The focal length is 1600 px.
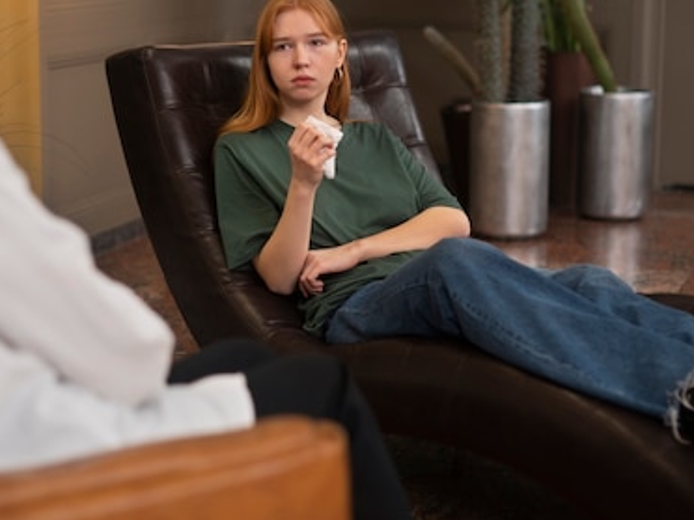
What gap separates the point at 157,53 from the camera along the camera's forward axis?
3.21 meters

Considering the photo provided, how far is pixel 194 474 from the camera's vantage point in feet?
4.92

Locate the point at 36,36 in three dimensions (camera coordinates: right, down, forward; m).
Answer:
(-0.95, -0.68, 4.84)

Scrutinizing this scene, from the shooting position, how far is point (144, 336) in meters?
1.58

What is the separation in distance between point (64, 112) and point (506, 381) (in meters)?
2.83

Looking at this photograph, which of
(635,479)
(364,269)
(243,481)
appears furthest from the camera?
(364,269)

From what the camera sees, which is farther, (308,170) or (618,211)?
(618,211)

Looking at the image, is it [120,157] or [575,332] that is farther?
[120,157]

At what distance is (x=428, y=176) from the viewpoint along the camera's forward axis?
3.24 metres

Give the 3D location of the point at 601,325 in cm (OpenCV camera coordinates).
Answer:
(41, 10, 258)

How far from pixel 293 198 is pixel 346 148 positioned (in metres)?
0.38

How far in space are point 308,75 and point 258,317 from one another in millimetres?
479

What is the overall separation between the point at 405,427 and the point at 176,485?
127 cm

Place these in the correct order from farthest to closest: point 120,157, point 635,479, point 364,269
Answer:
point 120,157 → point 364,269 → point 635,479

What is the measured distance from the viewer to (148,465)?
1.49 metres

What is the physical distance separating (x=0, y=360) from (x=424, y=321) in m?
1.30

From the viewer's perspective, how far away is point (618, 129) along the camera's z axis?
5.79 meters

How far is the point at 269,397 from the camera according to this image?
183 centimetres

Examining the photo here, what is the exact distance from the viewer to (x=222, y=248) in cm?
306

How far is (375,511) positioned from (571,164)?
173 inches

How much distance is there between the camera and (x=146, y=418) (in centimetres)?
163

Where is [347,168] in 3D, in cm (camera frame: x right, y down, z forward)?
(0, -18, 316)

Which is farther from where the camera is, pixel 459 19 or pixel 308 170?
pixel 459 19
